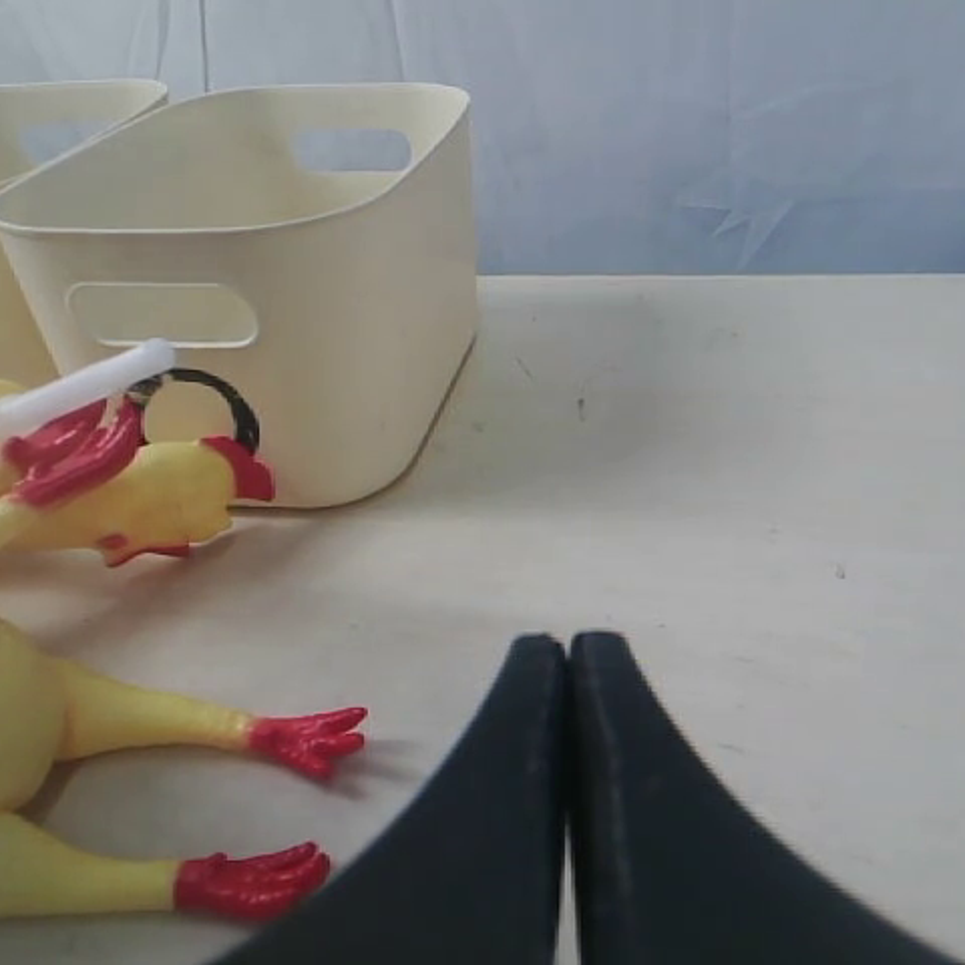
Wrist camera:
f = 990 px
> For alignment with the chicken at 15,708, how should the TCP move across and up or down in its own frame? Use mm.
left 168 / down 113
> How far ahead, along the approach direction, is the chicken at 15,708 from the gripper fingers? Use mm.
161
